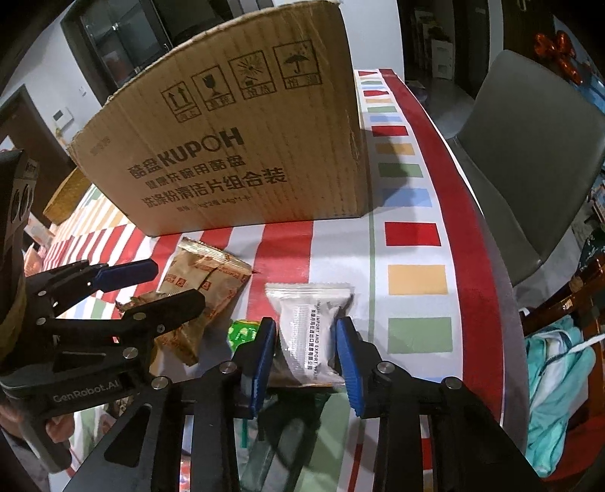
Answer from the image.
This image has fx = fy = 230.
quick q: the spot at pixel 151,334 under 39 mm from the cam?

no

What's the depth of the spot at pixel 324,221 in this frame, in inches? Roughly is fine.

about 7 in

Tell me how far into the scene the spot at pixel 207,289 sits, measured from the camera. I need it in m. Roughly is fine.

about 0.15 m

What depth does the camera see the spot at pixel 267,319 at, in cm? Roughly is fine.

about 11 cm

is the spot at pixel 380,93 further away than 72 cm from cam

no

